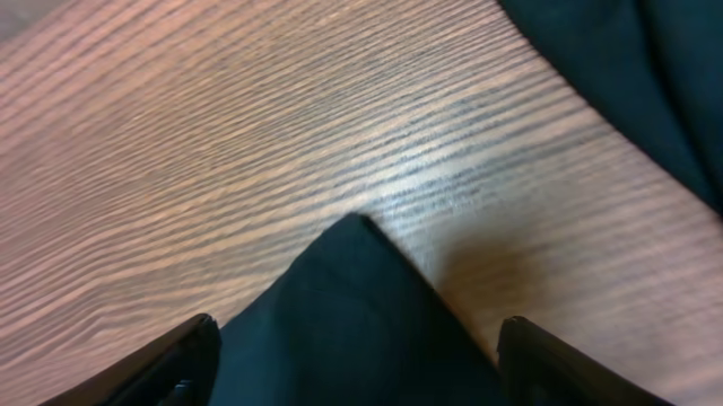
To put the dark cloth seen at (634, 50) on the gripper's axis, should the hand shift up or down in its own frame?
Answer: up
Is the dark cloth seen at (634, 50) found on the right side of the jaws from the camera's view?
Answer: yes
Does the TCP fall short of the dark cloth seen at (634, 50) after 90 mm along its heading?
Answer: no
